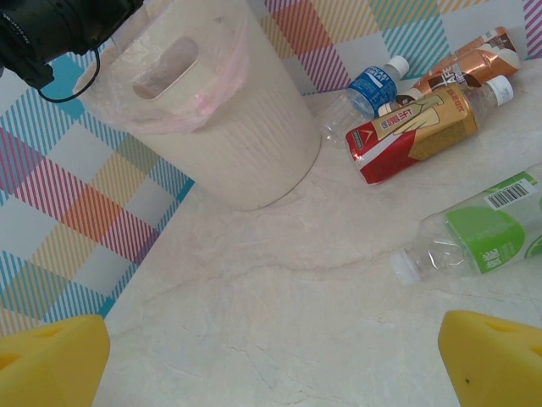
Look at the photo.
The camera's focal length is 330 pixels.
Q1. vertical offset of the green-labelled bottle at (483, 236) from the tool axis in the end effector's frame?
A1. 2.8 in down.

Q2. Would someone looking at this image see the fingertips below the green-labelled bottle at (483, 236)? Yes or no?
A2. Yes.

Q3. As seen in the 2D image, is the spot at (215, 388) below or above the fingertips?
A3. Below.

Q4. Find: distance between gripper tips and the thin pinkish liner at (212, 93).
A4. roughly 13.6 in

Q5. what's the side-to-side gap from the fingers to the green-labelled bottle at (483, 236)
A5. 6.9 in to the right.

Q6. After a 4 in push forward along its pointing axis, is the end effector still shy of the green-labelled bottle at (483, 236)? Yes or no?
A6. yes

